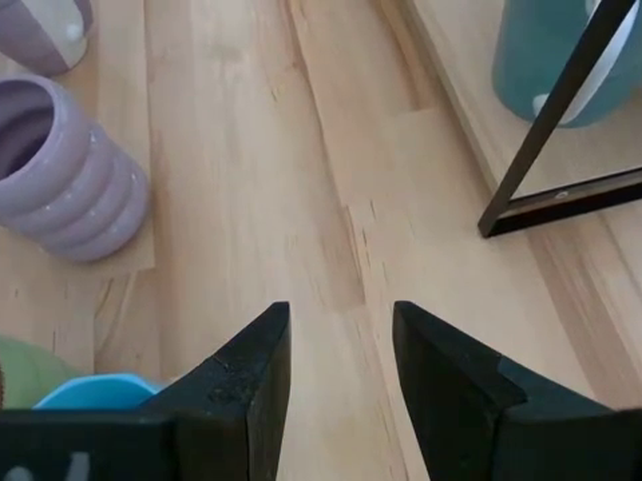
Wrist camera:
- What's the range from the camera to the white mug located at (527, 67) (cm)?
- 24 cm or so.
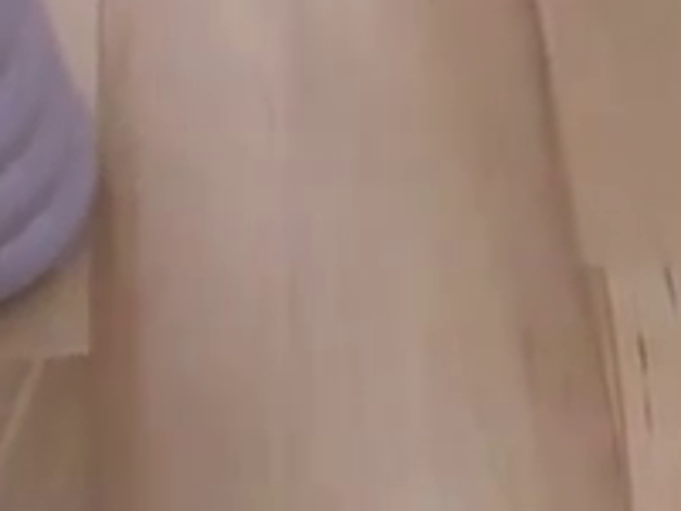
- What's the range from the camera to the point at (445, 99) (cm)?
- 35 cm or so.
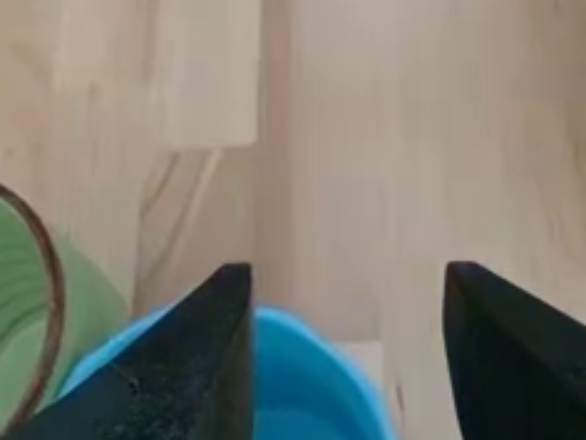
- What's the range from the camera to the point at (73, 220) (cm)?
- 32 cm or so.
